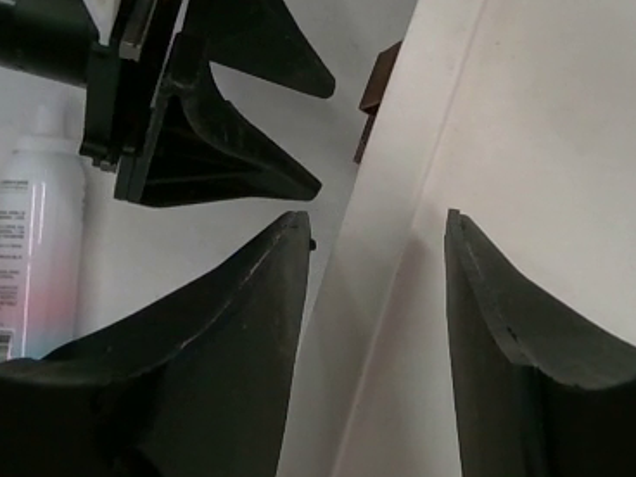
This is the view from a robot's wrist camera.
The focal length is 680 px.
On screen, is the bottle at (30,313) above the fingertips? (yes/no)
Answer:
no
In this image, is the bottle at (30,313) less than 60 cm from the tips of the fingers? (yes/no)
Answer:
yes
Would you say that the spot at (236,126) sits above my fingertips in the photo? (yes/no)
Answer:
yes
